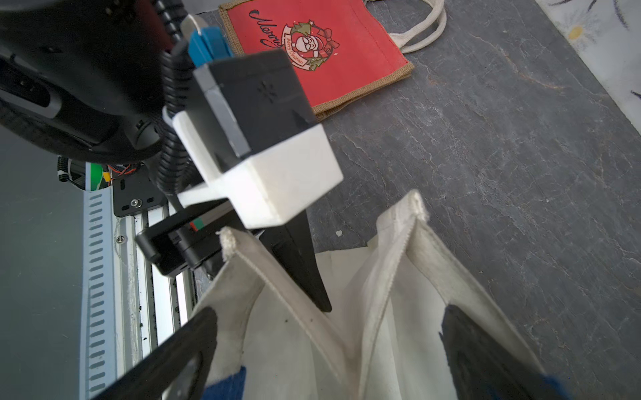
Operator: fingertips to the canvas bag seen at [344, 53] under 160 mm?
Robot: no
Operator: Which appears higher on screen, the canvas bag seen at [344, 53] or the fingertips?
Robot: the canvas bag seen at [344, 53]
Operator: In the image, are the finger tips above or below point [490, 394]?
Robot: above
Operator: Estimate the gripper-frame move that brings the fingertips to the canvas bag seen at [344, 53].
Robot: 27 mm to the right; 117 mm up; 381 mm forward
